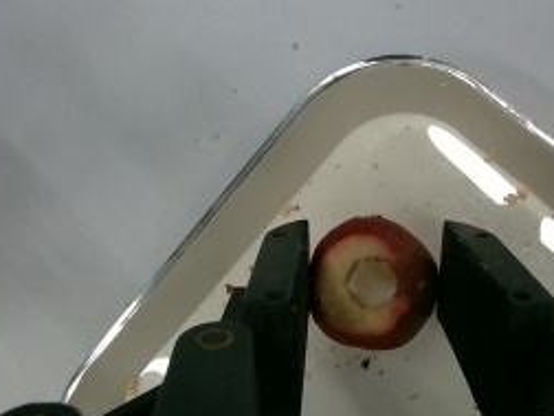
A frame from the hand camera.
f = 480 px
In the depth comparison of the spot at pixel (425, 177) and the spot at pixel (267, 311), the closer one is the spot at pixel (267, 311).
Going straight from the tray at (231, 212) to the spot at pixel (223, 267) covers 0.02 m.
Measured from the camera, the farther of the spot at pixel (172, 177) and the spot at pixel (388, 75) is the spot at pixel (172, 177).
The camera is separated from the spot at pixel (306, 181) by 0.13 m.
